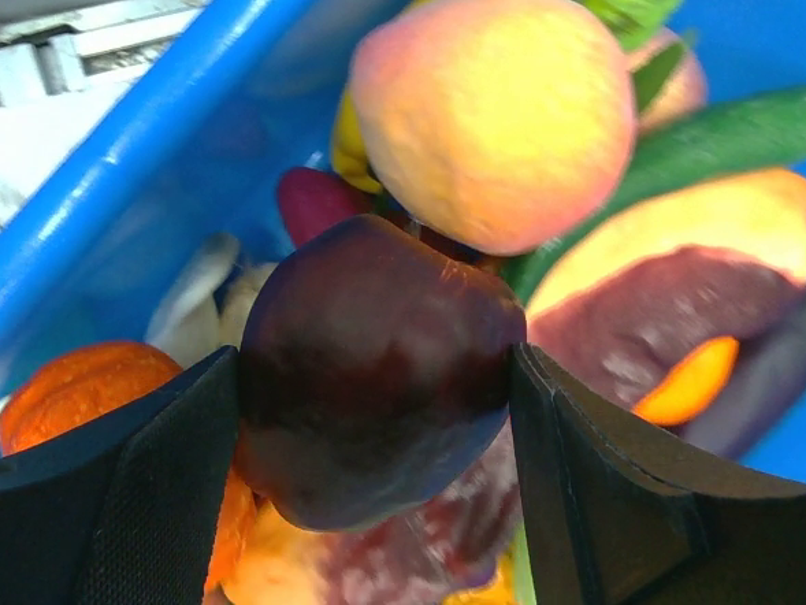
width of the dark purple fruit at [385, 327] in scene = 2.5 inches
measured depth of the dark purple fruit at [385, 327] = 5.0 inches
